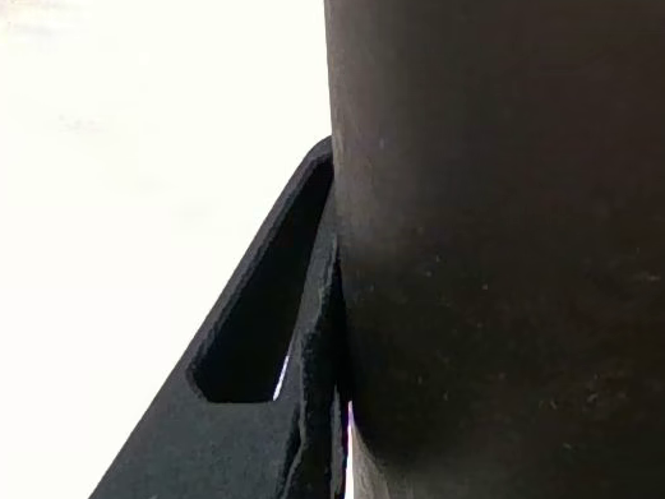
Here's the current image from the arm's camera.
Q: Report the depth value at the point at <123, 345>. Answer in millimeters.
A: 375 mm
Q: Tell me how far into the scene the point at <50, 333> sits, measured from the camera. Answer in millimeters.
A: 382 mm
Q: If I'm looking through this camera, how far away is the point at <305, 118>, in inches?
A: 20.6 in
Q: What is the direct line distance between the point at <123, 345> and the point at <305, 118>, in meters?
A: 0.204 m
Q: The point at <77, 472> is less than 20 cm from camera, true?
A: no
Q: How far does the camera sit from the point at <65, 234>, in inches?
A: 17.1 in
